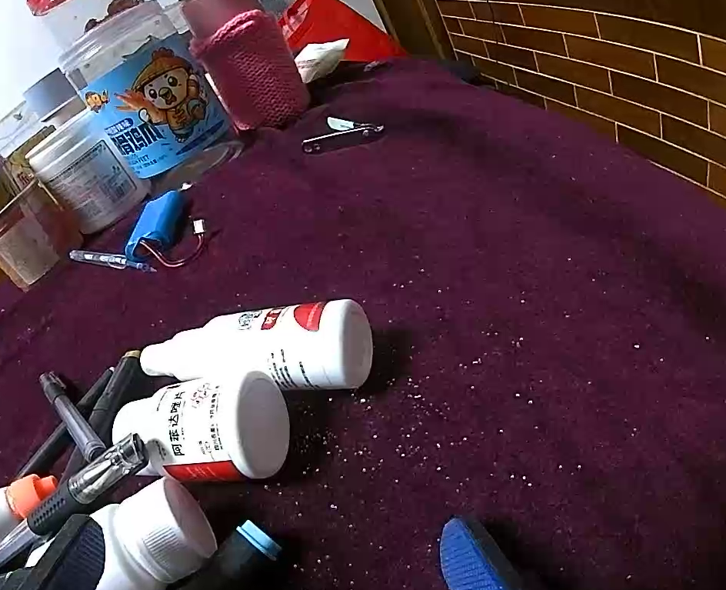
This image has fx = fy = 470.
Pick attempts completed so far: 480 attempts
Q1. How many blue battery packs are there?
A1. There is one blue battery pack.

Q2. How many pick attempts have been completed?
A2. 480 attempts

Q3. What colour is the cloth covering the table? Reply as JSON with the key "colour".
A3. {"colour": "dark purple"}

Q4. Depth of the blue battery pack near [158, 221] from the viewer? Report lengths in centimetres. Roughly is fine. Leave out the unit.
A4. 30

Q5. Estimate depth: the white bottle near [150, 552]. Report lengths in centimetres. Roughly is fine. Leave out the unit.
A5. 10

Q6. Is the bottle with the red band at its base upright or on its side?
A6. On its side

